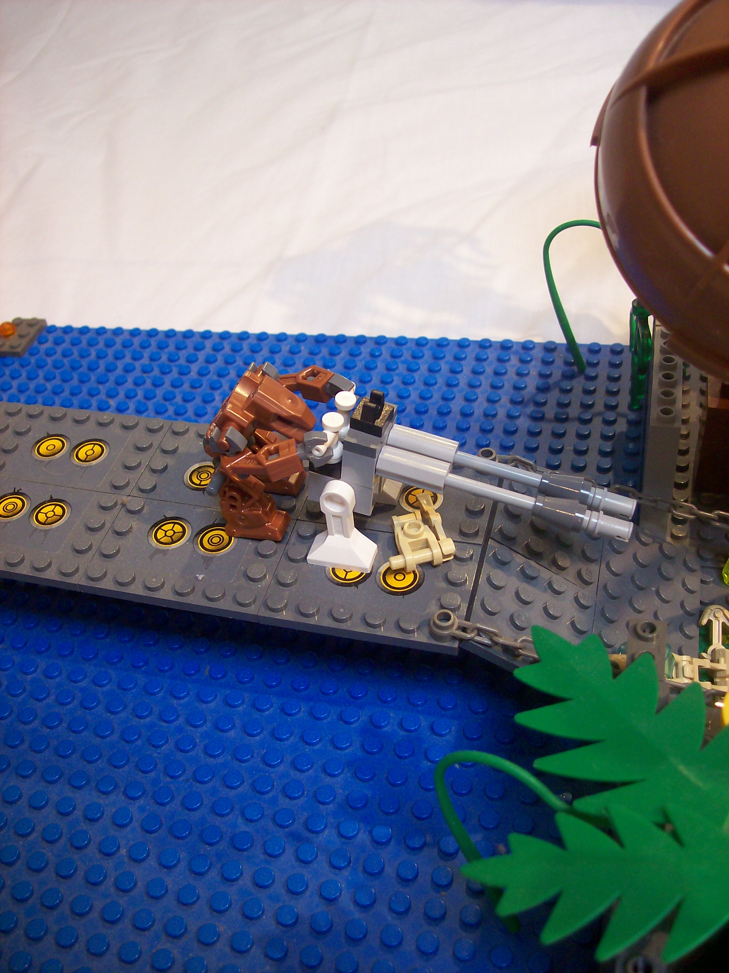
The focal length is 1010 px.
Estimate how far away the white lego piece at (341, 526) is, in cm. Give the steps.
Endpoints: (342, 480), (342, 569)
Real span ≈ 2.1 cm
Span in the image = 569 − 480 = 89 px
Distance = focal length × real span ÷ span in the image = 1010 × 2.1 ÷ 89 = 23.8 cm
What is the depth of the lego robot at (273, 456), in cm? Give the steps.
Endpoints: (316, 365), (233, 536)
Real span ≈ 4.7 cm
Span in the image = √((316 − 233)² + (536 − 365)²) = 190 px
Distance = focal length × real span ÷ span in the image = 1010 × 4.7 ÷ 190 = 25.0 cm
